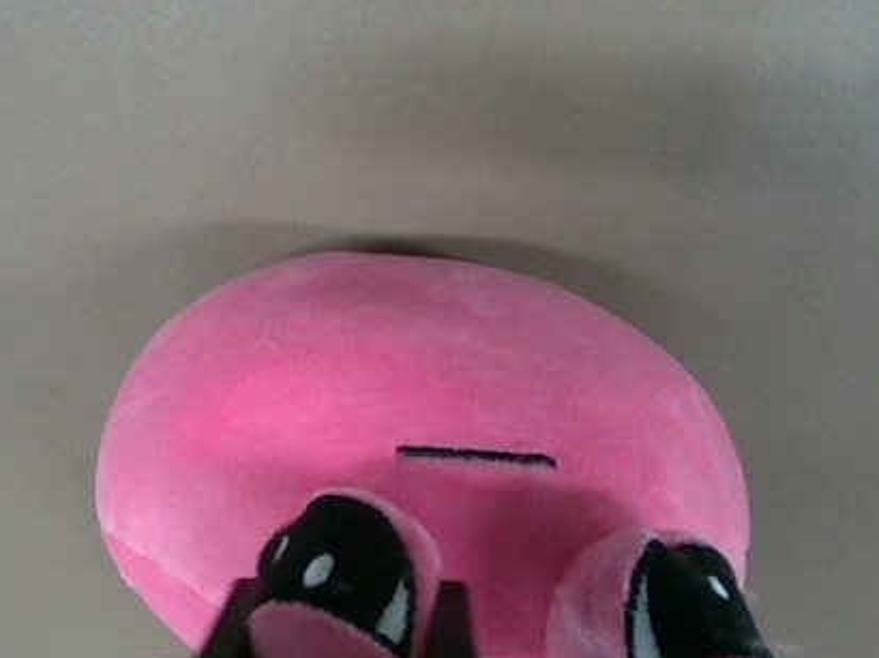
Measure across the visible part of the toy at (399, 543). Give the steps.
Physical span ≈ 16.0 cm
Opposite edges: (126, 576), (745, 502)
Span in pixels = √((745 − 126)² + (576 − 502)²) = 623 px
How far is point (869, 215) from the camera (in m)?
0.291
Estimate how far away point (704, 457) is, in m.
0.198
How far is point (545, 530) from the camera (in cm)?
17.6
